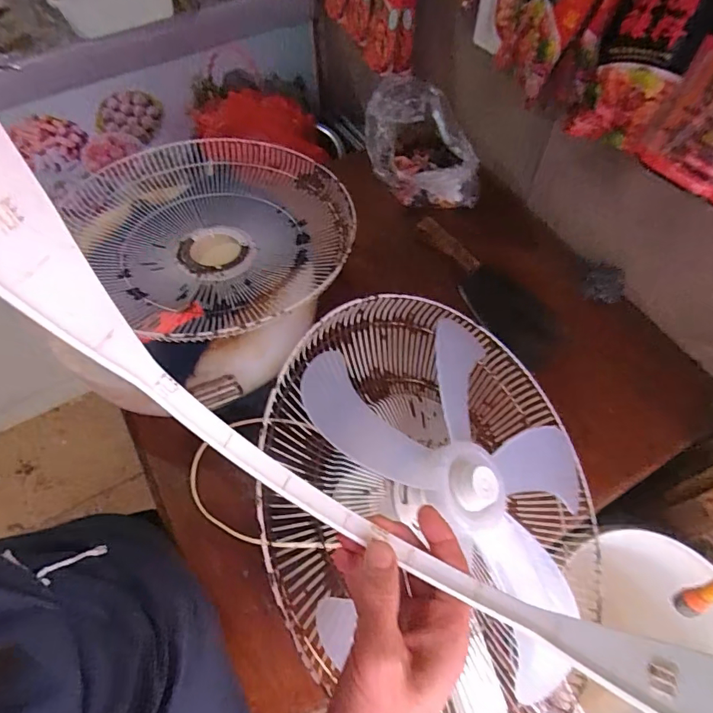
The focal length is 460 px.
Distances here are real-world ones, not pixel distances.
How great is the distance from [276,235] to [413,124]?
389 mm

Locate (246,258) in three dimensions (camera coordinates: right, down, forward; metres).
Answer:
(-0.170, -0.152, 0.717)

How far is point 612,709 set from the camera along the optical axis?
78.4 cm

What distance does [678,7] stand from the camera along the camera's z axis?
1.634 ft

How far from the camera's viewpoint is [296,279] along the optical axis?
2.286 ft

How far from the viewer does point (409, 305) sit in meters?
0.55

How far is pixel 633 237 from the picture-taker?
0.72m

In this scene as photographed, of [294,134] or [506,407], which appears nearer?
[506,407]

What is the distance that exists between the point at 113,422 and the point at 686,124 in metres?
1.56

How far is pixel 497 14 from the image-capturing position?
0.70 metres

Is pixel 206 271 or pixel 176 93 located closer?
pixel 206 271

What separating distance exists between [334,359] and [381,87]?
2.371 feet

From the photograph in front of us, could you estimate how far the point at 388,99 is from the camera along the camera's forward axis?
909 millimetres

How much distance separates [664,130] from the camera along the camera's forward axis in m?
0.54

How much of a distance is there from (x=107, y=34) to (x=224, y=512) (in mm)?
1282

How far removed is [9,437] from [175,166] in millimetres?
1107

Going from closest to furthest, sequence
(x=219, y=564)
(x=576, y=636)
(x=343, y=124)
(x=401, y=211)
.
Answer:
(x=576, y=636) → (x=219, y=564) → (x=401, y=211) → (x=343, y=124)

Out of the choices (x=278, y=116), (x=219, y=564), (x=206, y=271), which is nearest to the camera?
(x=219, y=564)

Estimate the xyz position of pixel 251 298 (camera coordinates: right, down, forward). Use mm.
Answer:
(-154, -86, 681)

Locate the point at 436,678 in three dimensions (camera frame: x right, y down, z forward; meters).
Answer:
(0.044, 0.178, 0.255)

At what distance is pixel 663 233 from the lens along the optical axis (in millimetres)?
678

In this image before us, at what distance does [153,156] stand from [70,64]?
71.5 centimetres

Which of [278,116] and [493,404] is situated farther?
[278,116]
